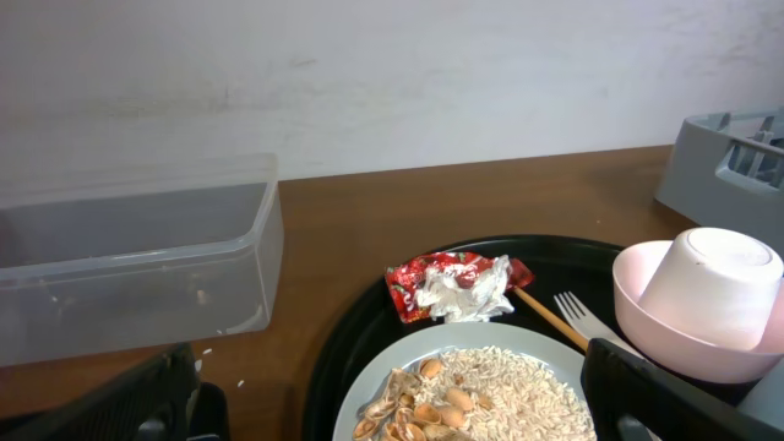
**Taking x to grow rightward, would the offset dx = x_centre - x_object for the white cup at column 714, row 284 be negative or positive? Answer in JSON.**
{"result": "negative"}

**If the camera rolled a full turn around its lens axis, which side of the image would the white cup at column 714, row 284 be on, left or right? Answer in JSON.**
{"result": "right"}

